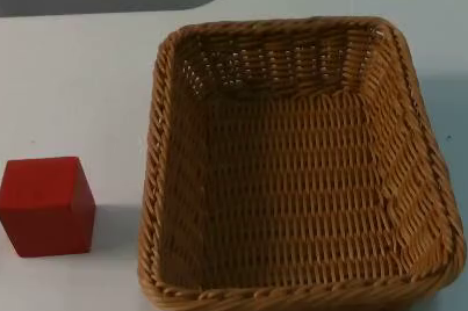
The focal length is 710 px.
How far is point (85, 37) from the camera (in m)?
0.694
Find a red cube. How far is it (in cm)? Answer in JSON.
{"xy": [45, 204], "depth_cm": 47.2}
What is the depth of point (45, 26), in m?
0.708
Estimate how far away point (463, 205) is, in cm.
54.4
